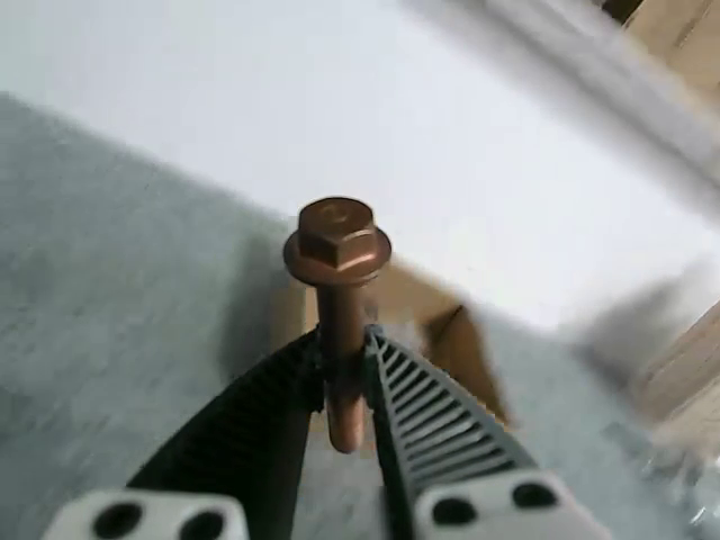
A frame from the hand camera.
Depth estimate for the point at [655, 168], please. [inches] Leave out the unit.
19.2
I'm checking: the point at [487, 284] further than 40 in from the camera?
No
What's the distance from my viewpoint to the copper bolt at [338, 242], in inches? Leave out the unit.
3.8
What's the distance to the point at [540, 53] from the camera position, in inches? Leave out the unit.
16.3
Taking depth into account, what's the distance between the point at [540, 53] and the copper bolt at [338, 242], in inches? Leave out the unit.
15.4
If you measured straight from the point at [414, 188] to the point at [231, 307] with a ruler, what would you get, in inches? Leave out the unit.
8.6
